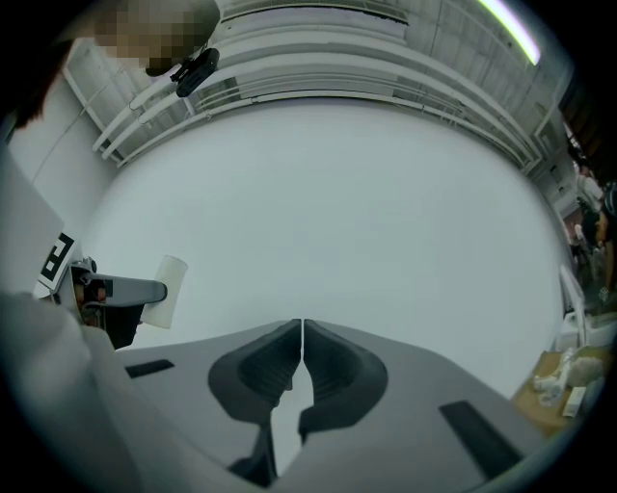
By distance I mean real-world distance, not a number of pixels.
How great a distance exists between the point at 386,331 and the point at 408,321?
0.202ft

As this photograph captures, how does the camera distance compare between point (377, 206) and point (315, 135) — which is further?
point (315, 135)

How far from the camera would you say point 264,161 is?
51.1 cm

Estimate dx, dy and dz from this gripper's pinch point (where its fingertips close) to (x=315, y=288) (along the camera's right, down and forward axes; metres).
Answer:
(0.024, 0.038, 0.209)

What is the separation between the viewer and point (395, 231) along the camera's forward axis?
1.208 ft

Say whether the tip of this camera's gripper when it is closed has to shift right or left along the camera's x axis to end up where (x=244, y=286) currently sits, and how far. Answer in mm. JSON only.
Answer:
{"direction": "left", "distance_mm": 143}

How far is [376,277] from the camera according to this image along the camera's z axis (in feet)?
1.050

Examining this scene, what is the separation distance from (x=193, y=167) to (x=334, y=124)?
2.463ft

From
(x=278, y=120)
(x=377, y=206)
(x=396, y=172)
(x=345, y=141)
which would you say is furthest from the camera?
(x=278, y=120)

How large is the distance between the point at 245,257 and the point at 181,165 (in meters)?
0.737

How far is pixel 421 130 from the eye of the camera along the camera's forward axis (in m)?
0.666

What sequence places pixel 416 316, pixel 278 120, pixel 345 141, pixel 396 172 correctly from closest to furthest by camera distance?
1. pixel 416 316
2. pixel 396 172
3. pixel 345 141
4. pixel 278 120

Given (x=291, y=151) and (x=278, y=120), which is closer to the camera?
(x=291, y=151)

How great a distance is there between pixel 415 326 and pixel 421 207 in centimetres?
36.7

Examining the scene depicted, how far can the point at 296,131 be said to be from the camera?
60.8 centimetres

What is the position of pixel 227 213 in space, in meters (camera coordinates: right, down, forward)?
(-0.251, -0.106, 0.412)

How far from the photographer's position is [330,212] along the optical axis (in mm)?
398

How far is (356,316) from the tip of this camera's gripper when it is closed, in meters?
0.232

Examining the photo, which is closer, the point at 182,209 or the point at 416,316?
the point at 416,316

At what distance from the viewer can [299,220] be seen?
389mm

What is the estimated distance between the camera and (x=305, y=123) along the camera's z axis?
2.123 feet

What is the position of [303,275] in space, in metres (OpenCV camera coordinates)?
(-0.011, 0.065, 0.328)

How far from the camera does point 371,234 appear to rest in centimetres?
36.6

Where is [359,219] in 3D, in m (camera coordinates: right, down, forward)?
(0.141, -0.079, 0.386)

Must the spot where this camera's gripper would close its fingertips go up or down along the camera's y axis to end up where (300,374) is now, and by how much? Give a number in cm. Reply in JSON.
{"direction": "down", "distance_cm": 20.5}

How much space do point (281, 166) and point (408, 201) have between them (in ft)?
1.509

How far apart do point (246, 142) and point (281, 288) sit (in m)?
0.703
